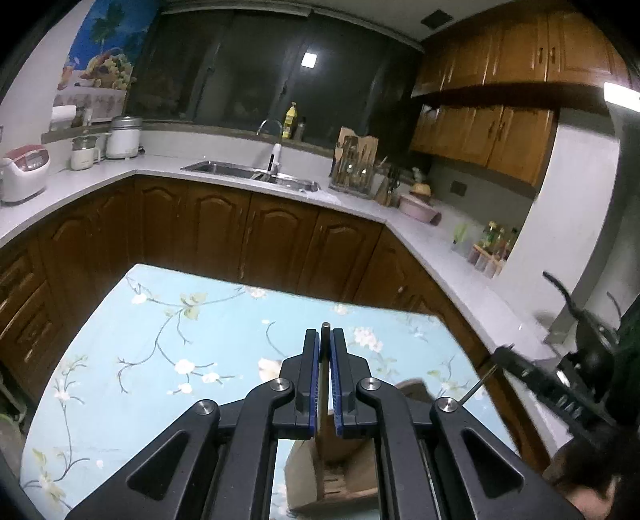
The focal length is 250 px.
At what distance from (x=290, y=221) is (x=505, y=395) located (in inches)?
44.32

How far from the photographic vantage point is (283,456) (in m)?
0.212

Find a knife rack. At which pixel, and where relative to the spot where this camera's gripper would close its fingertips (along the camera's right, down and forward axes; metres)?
(354, 164), offset (0.191, -0.723, 1.301)

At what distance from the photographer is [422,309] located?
33.81 inches

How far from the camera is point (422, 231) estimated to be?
1278 millimetres

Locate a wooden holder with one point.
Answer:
(340, 472)

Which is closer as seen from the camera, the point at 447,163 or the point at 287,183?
the point at 287,183

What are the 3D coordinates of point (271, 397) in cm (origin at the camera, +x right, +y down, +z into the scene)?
(-1.7, 4.0, 7.2)

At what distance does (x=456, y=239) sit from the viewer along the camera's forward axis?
1214 mm

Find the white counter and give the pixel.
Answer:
(420, 236)

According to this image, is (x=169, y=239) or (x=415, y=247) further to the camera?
(x=169, y=239)

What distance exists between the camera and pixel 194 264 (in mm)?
1223

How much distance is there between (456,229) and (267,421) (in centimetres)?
135.0

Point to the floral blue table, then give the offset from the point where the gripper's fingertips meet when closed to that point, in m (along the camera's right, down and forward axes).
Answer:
(168,320), offset (-0.238, 0.036, 0.189)

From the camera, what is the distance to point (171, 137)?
128.8 centimetres

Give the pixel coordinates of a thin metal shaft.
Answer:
(478, 386)

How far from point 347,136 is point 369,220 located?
23.40 inches

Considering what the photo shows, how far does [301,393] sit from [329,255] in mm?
1250

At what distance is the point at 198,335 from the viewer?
12.58 inches

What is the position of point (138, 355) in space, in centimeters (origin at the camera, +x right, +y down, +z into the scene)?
(-24.7, 10.7, 24.8)

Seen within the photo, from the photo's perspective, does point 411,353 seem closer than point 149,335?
No

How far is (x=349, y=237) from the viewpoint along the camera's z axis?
50.34 inches

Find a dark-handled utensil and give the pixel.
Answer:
(325, 332)
